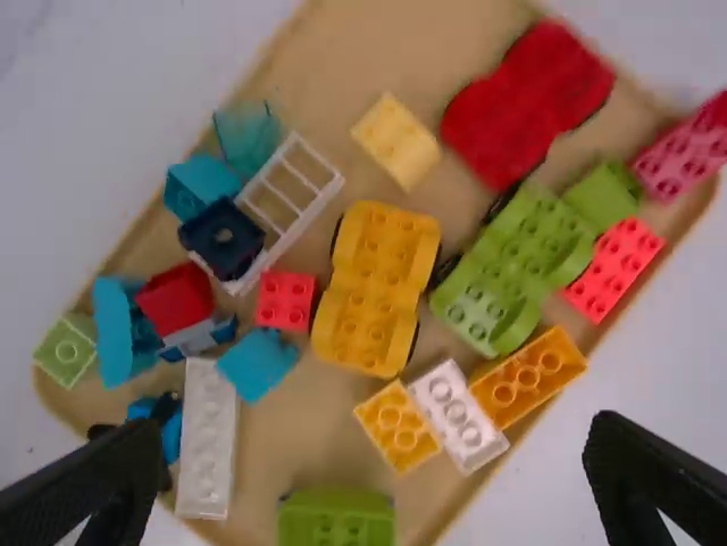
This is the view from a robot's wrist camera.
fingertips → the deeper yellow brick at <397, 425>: 17 centimetres
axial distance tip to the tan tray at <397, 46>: 24 centimetres
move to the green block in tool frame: 2 centimetres to the left, 14 centimetres down and 8 centimetres forward
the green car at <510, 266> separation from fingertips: 18 centimetres
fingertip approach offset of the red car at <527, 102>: 20 centimetres
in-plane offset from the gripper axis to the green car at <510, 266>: 8 centimetres to the right and 3 centimetres down
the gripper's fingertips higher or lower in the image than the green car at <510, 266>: lower
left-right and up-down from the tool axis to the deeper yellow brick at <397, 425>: 1 centimetre to the right and 12 centimetres down
